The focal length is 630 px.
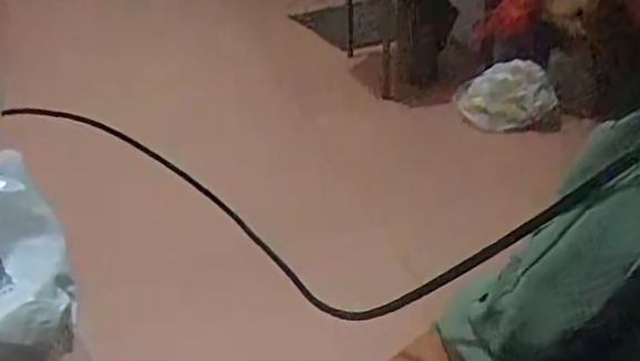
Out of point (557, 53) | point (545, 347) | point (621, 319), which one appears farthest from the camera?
point (557, 53)

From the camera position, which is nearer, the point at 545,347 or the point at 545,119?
the point at 545,347

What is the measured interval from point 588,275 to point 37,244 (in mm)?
371

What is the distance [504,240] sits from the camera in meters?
0.305

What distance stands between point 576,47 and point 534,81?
0.163 metres

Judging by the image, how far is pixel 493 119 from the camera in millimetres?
1704

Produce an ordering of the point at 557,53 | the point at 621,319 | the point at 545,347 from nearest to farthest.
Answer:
the point at 621,319
the point at 545,347
the point at 557,53

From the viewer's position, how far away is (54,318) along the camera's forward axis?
418 mm

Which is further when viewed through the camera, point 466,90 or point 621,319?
point 466,90

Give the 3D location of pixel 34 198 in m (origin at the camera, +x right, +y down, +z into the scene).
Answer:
(-0.220, 0.014, 0.487)

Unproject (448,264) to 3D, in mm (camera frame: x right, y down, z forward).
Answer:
(419, 271, 2050)

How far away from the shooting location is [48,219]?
478 millimetres

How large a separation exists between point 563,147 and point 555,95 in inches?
6.77

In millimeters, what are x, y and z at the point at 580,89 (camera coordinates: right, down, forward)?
(738, -258, 1785)

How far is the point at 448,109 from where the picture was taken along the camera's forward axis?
1755mm

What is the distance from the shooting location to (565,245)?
10.68 inches

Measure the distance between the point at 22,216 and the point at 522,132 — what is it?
59.14 inches

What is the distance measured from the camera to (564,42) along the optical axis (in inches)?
69.51

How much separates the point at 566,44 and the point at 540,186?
1.325ft

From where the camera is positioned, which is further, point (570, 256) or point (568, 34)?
point (568, 34)

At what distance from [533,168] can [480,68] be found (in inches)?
12.84

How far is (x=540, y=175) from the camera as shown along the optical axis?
1805 millimetres

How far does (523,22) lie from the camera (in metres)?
1.763
